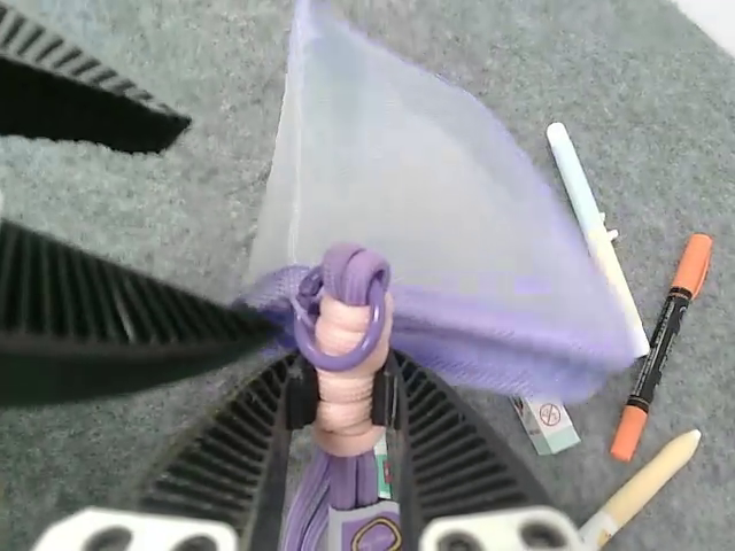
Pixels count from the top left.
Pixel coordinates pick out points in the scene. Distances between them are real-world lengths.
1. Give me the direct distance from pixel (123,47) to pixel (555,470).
31.7cm
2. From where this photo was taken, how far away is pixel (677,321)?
27.0cm
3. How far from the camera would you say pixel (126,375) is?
8.3cm
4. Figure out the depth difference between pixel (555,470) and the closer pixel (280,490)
14.7cm
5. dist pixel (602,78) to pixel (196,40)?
25.6cm
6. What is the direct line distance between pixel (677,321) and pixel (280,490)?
24.6cm
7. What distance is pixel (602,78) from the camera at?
34.3cm
